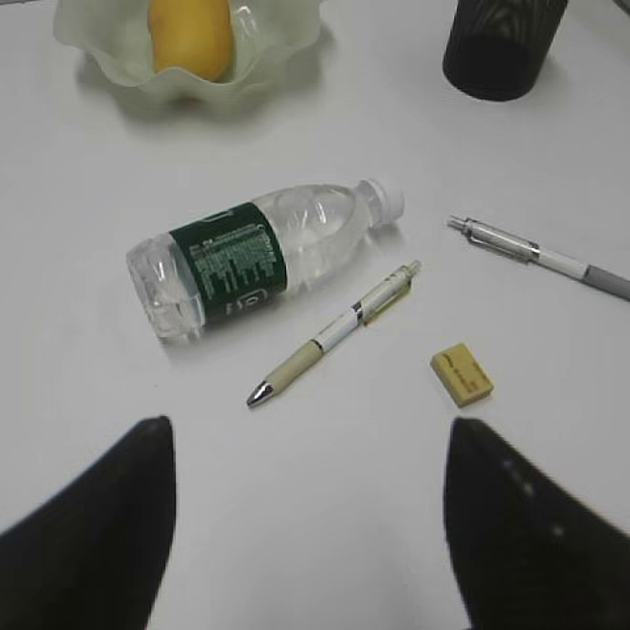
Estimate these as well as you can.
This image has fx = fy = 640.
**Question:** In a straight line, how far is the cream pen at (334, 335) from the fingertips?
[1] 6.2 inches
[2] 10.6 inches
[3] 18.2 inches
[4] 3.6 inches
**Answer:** 2

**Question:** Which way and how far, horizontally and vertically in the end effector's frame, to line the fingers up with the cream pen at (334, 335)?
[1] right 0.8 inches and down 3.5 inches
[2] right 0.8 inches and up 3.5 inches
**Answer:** 1

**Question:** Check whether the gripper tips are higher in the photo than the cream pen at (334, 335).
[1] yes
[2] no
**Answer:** 2

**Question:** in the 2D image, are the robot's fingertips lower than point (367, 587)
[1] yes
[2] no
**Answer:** 2

